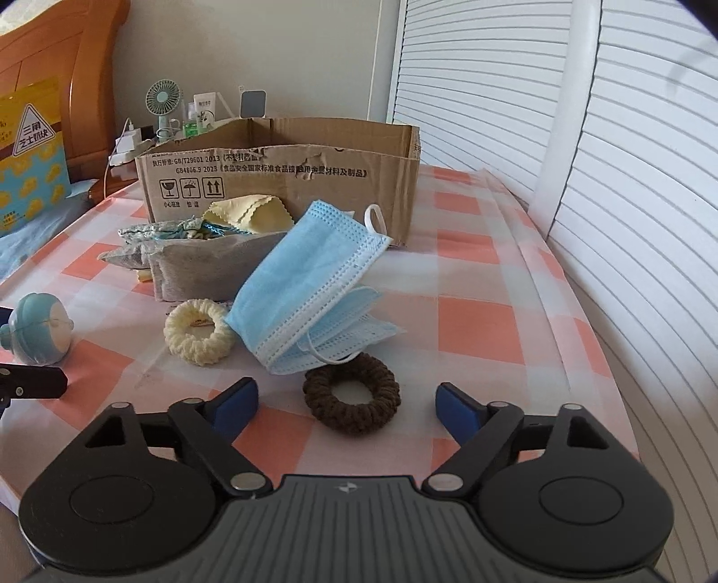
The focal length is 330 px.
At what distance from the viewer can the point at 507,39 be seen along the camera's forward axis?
15.35 inches

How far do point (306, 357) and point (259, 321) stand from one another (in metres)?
0.028

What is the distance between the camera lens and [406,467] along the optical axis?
132 mm

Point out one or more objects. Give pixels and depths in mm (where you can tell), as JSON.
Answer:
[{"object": "brown hair tie", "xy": [351, 393]}, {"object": "open cardboard box", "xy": [278, 166], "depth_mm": 236}, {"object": "folded blue face mask", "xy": [310, 287], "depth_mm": 159}, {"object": "grey pouch", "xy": [211, 269], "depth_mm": 184}, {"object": "checked worktop", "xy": [476, 323], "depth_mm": 208}, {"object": "yellow cloth", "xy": [249, 215], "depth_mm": 239}]

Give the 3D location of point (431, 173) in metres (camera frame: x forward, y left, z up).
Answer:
(0.458, -0.120, 0.197)

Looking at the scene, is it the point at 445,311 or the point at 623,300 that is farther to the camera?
the point at 623,300

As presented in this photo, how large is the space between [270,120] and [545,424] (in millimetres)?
500

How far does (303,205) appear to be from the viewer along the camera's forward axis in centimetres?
25.3

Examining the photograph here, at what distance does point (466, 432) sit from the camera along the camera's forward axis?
0.109m

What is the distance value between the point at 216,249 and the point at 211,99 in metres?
0.685

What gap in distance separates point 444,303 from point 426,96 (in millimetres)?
735

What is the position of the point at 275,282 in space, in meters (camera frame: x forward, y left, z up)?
(0.165, 0.038, 0.013)

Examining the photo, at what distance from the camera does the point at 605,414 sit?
0.496 ft

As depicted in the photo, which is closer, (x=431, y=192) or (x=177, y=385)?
(x=177, y=385)

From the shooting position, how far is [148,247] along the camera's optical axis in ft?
0.604

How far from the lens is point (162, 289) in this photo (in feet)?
0.637

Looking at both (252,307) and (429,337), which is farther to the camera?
(429,337)

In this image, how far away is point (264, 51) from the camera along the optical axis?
2.540 ft
